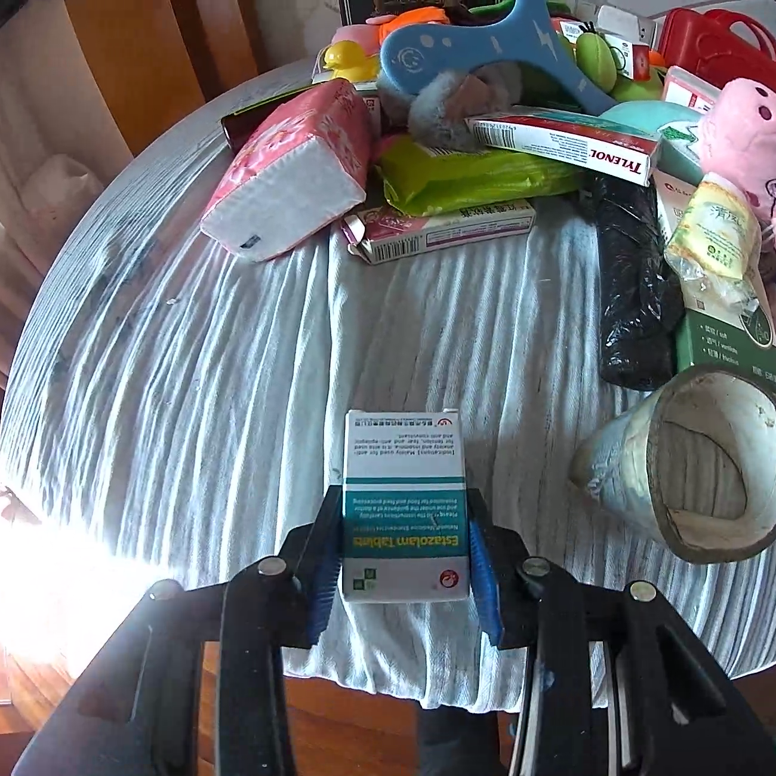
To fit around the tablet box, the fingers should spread 1.4 inches.
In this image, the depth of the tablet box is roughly 3.8 inches.
